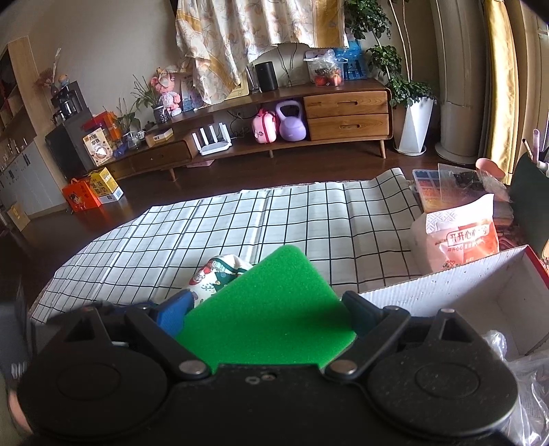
Question: Cropping away the lower part of the picture bit by bit, which of the white router or the flat green foam sponge is the last to remain? Return JSON.
Answer: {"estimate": "the white router"}

Question: Is the white router the wrong answer to 'which is more to the right in this image, the white router or the white planter?'
Return JSON.
Answer: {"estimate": "yes"}

Question: Someone ordered these by distance from the lens, farthest first: the white planter, then the flat green foam sponge. Is that correct or wrong? Return JSON.
Answer: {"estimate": "correct"}

Question: Pushing the flat green foam sponge away from the white planter: right or left, camera view? Return JSON.
Answer: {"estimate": "left"}

